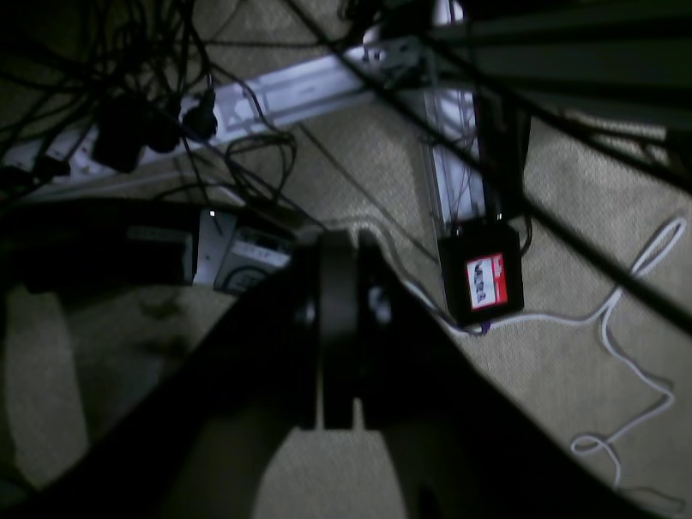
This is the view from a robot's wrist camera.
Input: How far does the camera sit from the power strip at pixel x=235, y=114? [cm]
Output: 52.3
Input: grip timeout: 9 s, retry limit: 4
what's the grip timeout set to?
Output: 9 s
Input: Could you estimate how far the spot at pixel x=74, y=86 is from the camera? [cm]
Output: 51.8
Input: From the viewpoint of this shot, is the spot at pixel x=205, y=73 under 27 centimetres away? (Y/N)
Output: N
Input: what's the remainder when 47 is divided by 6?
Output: The remainder is 5.
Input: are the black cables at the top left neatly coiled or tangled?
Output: They're tangled.
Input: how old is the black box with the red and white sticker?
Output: can't tell from a photo
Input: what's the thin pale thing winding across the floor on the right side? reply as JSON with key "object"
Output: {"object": "white cable"}
